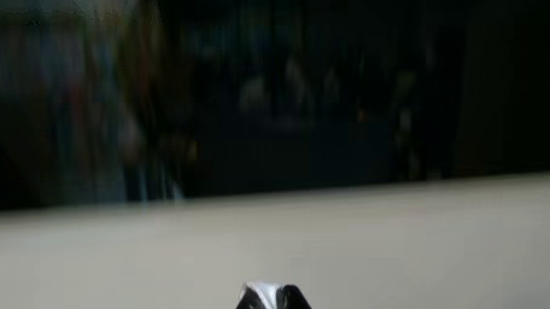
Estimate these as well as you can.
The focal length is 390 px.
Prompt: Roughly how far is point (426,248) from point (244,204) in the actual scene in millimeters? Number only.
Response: 342

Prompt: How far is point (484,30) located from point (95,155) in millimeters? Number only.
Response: 682

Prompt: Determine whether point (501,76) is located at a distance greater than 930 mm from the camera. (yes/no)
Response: No.

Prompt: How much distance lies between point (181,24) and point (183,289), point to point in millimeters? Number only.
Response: 421

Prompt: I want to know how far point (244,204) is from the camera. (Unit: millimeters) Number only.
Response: 630

